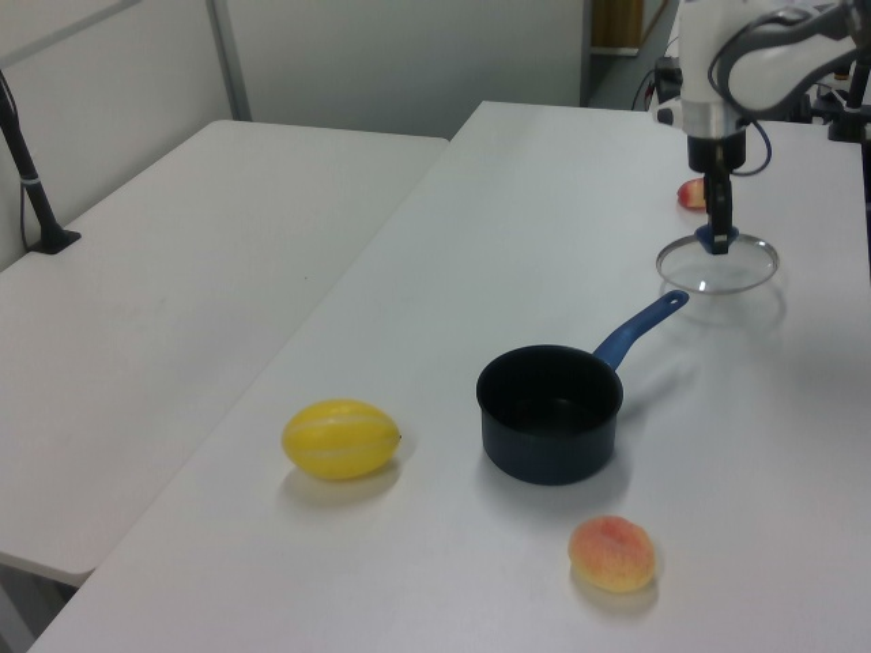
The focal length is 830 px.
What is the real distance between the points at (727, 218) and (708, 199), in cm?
4.6
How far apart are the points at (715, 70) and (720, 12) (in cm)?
6.8
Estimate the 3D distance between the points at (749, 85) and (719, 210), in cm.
21.6
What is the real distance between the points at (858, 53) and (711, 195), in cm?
29.7
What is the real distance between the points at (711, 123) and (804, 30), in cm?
19.5
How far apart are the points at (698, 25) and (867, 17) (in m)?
0.208
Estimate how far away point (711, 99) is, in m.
1.060
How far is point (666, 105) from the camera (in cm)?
113.4
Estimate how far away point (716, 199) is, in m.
1.107
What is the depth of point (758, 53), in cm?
92.1
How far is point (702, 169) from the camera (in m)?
1.124
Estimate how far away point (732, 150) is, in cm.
110.0
